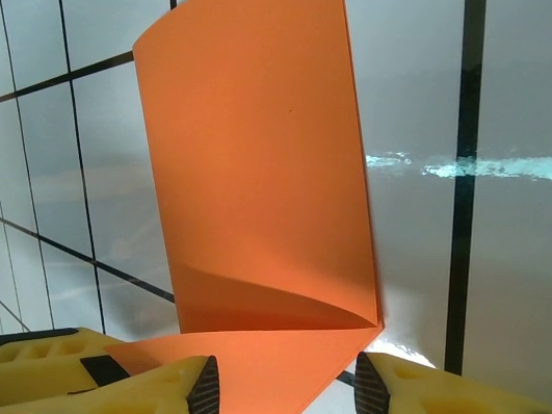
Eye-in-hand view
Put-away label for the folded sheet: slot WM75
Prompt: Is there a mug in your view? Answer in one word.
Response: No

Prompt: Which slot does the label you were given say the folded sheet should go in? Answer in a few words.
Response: Slot WM75

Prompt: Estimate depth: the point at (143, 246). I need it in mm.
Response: 185 mm

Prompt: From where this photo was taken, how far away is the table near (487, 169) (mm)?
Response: 80 mm

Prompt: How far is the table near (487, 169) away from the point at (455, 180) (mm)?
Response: 6 mm

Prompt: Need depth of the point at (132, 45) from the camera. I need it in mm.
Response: 166 mm

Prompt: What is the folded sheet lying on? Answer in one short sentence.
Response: The folded sheet is lying on a shiny surface with a grid of dark lines.

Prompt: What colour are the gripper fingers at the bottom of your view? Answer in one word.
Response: Yellow

